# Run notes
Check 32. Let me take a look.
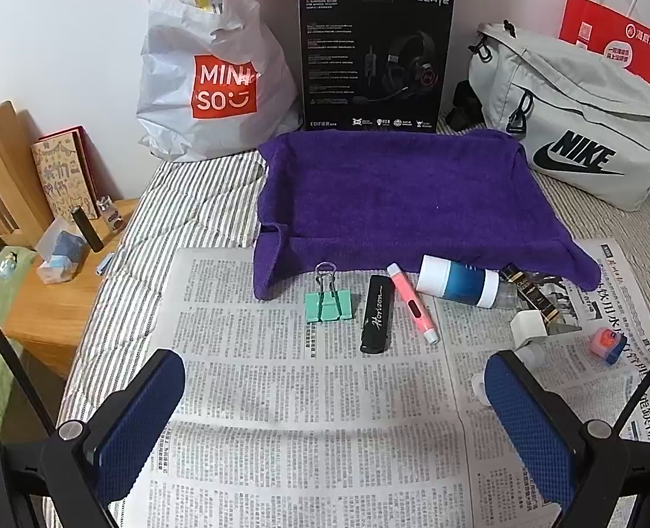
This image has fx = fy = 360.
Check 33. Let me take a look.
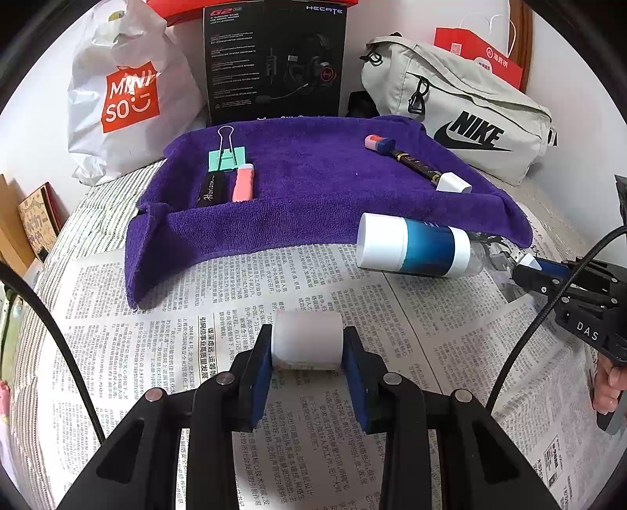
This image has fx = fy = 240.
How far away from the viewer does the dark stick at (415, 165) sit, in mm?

250 mm.

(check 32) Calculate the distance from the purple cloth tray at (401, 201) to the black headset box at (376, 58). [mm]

214 mm.

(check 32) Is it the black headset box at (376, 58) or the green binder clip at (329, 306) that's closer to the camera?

The green binder clip.

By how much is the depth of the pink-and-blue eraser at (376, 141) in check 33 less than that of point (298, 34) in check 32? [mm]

175 mm.

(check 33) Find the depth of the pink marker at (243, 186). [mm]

194 mm.

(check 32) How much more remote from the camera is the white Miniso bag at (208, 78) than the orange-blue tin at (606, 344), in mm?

134 mm.

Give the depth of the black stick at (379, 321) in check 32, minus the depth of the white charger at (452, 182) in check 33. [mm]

113 mm.

